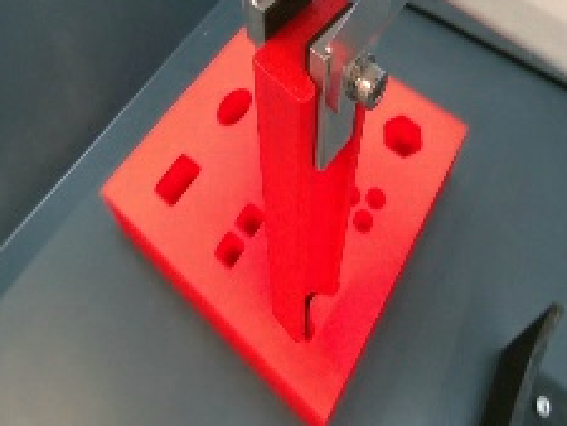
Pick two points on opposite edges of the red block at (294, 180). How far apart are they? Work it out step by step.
Real span ~ 22.4 cm
Opposite edges: (197, 80), (392, 281)
Span in the image = sqrt((392 - 197)**2 + (281 - 80)**2) = 280 px
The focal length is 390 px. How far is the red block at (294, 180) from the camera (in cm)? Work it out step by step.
Depth = focal length * real span / span in the image = 390 * 22.4 / 280 = 31.2 cm
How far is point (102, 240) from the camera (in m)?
0.36
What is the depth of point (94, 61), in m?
0.39
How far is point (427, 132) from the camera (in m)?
0.34
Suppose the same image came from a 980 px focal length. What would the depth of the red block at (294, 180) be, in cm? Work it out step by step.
Depth = focal length * real span / span in the image = 980 * 22.4 / 280 = 78.4 cm
